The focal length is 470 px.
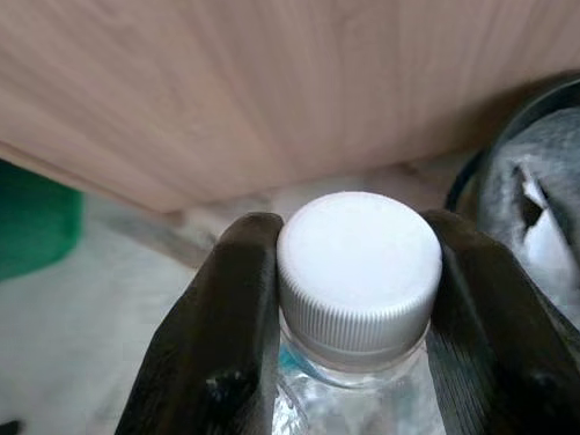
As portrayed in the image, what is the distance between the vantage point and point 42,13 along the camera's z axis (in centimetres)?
28.2

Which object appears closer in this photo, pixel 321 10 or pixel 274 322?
pixel 274 322

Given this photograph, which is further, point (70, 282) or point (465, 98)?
point (70, 282)

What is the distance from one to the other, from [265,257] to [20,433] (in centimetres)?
98.3

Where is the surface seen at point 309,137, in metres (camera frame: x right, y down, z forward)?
(0.023, -0.095, 0.546)

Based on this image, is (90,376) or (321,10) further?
(90,376)

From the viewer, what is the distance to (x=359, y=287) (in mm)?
77

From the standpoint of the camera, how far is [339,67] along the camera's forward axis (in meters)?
0.401

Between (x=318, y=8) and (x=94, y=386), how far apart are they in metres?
0.769

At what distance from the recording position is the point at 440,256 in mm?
81

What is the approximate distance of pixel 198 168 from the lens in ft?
1.888

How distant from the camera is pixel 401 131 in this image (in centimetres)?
57.4

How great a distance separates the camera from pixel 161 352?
6.5 cm

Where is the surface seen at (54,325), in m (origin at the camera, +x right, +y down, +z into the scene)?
(-0.418, 0.192, 0.872)

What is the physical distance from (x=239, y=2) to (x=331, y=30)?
0.080 metres

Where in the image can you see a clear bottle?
(357, 404)

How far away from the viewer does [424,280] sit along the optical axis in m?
0.077

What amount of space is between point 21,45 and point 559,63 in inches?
18.75
